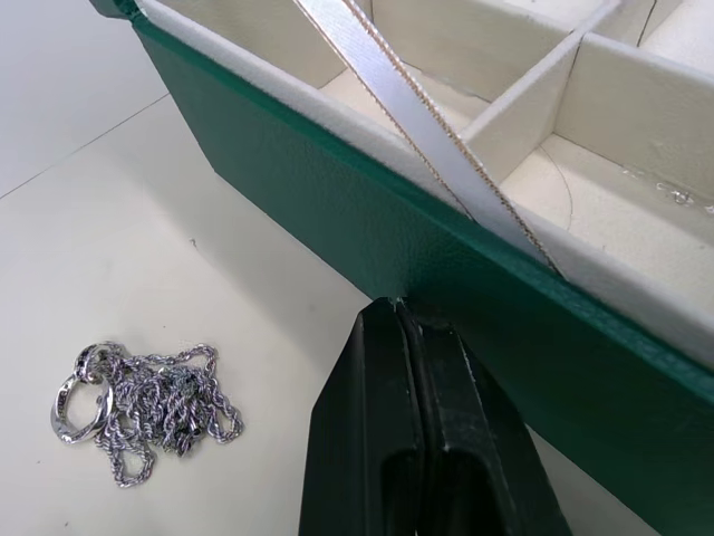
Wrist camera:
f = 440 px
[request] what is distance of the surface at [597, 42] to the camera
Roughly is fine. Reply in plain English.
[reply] That's 12 centimeters.
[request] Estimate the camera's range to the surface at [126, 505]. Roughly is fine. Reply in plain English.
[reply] 11 centimeters or so.
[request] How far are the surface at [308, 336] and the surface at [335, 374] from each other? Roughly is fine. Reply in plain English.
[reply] It's about 6 centimeters.
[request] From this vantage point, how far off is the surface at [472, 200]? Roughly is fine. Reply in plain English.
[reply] I'd say 7 centimeters.
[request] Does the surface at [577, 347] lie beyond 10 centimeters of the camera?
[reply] no
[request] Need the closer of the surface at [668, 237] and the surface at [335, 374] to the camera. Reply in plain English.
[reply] The surface at [335, 374] is the nearer one.
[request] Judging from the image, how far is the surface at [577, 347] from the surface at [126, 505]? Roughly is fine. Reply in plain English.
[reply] Roughly 11 centimeters.
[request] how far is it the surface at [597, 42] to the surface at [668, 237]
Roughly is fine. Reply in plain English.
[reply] Best guess: 6 centimeters.
